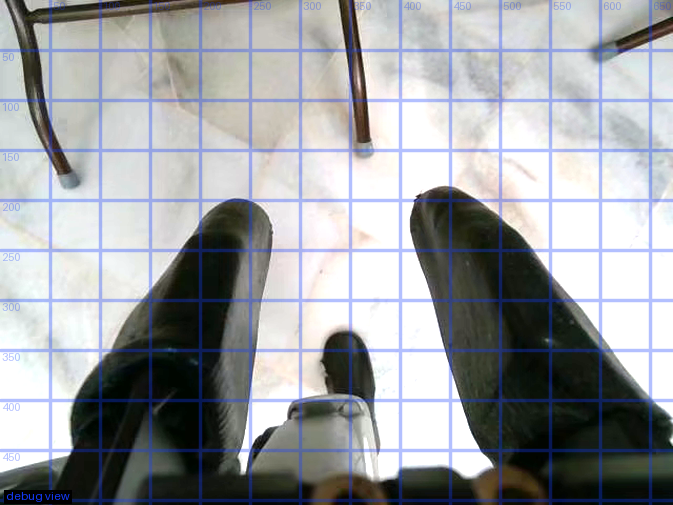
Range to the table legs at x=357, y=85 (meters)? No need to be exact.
0.58 metres

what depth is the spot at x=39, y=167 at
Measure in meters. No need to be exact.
0.68 metres

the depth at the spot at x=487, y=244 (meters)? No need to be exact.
0.07 metres

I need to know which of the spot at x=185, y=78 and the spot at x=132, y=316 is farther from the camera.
the spot at x=185, y=78

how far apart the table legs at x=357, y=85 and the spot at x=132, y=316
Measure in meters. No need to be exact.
0.56 metres

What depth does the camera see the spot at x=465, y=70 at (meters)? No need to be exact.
0.67 metres

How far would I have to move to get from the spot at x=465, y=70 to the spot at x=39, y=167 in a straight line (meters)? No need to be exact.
0.70 metres

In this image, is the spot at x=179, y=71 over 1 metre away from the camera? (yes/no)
no

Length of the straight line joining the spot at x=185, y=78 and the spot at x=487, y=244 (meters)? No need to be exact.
0.72 metres

